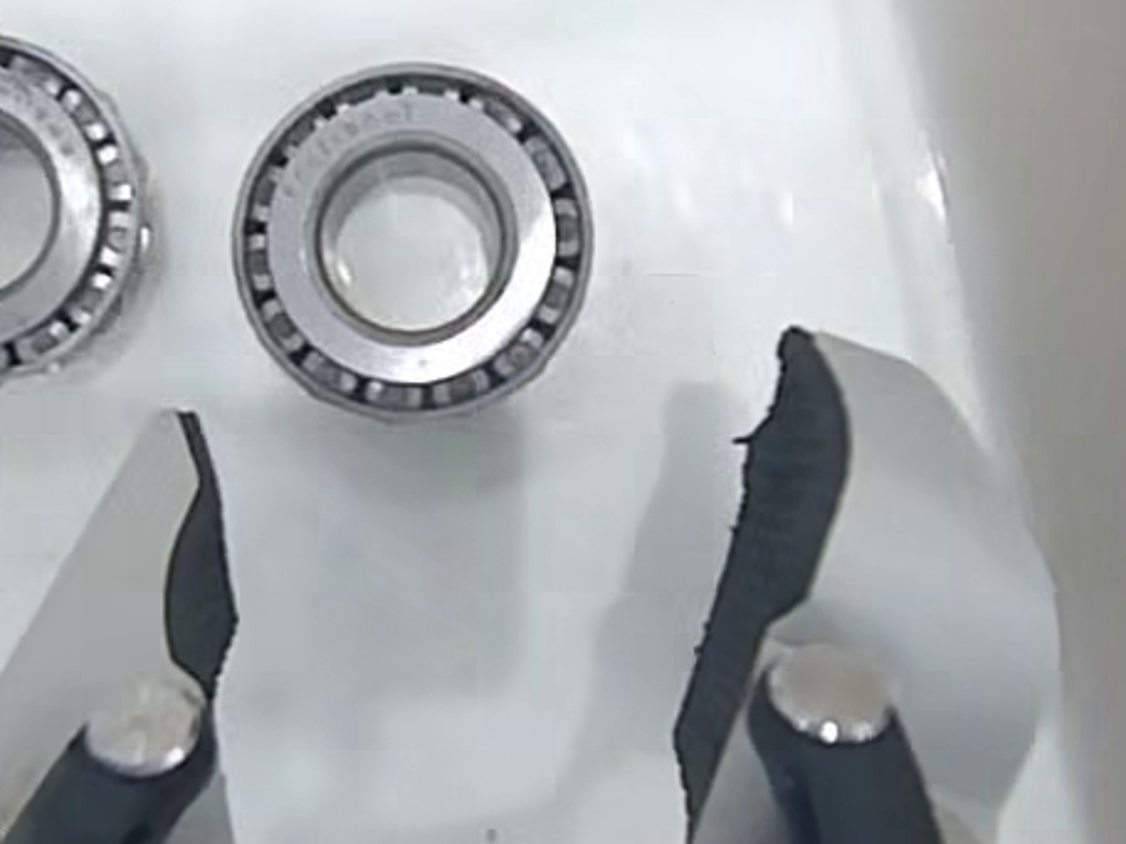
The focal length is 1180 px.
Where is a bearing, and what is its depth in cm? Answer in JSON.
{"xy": [371, 144], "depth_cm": 12.5}
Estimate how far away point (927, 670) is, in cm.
8.7
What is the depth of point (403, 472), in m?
0.140
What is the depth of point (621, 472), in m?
0.138
